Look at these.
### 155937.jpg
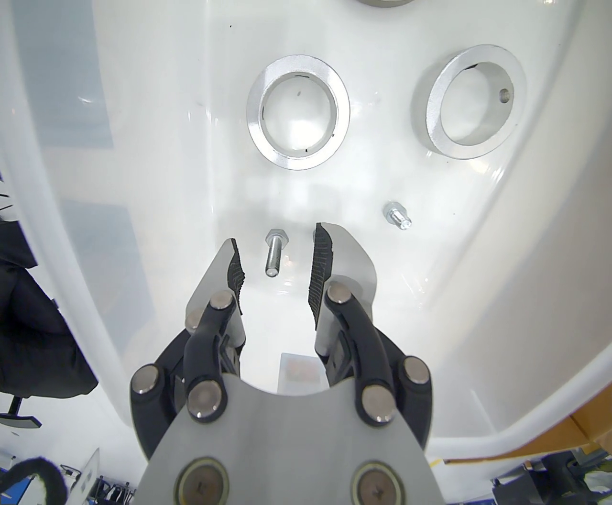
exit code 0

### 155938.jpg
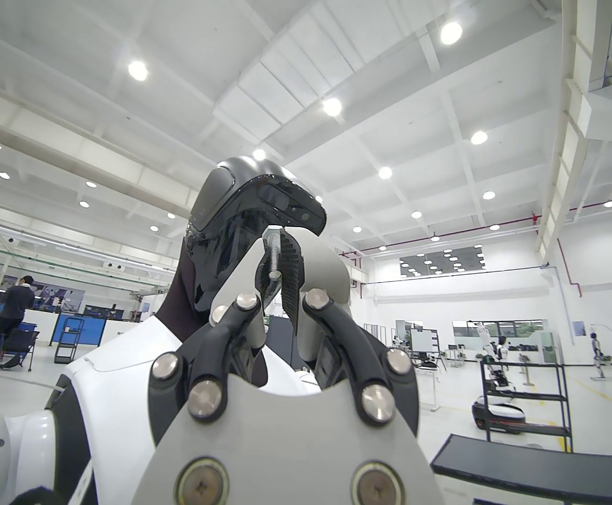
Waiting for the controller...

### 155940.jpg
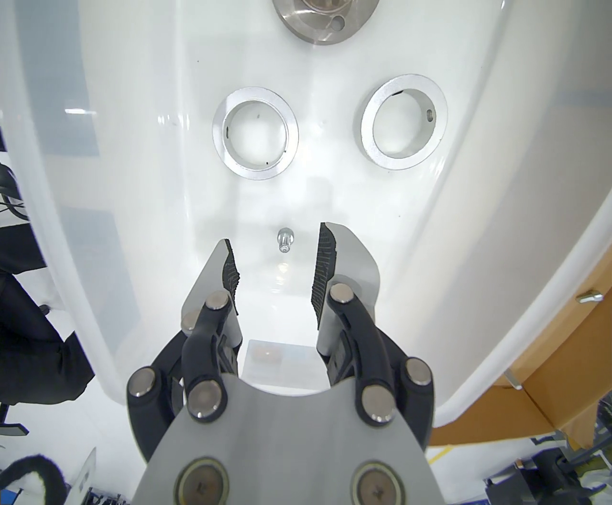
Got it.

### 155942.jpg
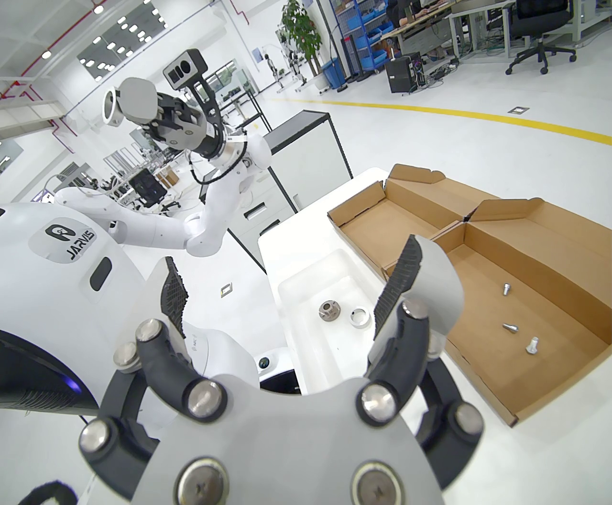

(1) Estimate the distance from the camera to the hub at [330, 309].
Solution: Around 0.561 m
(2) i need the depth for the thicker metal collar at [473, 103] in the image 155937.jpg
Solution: Around 0.111 m
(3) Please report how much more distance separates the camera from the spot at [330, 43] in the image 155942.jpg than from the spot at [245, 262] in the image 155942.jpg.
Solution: Around 1.944 m
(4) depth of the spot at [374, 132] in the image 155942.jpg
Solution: Around 2.887 m
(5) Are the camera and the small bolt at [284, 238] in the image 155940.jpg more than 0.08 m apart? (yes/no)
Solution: Yes
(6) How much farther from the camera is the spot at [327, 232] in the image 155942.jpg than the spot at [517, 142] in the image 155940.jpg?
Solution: 0.674 m
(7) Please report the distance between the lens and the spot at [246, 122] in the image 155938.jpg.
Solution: Around 3.772 m
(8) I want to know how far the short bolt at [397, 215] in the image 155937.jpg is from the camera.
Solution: Around 0.136 m
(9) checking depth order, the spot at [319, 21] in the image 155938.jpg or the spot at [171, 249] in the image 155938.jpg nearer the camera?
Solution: The spot at [319, 21] in the image 155938.jpg
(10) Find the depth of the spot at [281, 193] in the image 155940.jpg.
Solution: Around 0.162 m
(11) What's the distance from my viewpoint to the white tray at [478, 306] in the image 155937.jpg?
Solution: Around 0.185 m
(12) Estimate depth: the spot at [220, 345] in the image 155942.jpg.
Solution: Around 0.530 m
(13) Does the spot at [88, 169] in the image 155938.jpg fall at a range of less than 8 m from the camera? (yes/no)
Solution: Yes
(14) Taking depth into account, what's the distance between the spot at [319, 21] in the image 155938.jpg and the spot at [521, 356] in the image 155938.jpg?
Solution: Around 6.413 m
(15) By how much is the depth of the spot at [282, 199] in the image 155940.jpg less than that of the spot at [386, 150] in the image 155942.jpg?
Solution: 2.303 m
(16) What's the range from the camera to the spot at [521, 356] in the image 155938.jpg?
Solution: Around 4.011 m
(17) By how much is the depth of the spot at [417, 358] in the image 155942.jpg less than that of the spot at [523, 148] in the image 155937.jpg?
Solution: 0.056 m
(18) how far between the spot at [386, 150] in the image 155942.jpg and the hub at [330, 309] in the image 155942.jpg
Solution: Around 2.415 m
